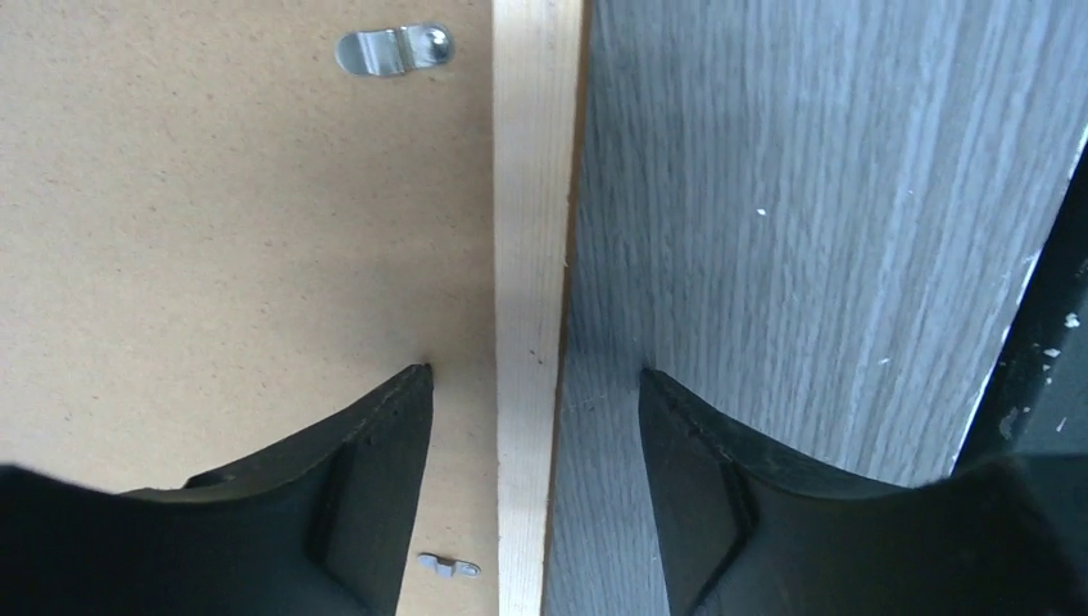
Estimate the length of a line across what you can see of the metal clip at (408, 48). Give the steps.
Actual size ~ 2.4 cm
Edges: (336, 58), (452, 43)
Size in pixels = sqrt((452 - 336)**2 + (58 - 43)**2) = 117 px
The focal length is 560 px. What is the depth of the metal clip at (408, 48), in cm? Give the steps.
Depth = focal length * actual size / size in pixels = 560 * 2.4 / 117 = 11.5 cm
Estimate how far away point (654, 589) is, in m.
0.207
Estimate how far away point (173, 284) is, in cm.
14.8
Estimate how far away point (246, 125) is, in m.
0.121
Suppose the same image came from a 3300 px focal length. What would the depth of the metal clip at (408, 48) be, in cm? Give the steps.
Depth = focal length * actual size / size in pixels = 3300 * 2.4 / 117 = 67.7 cm
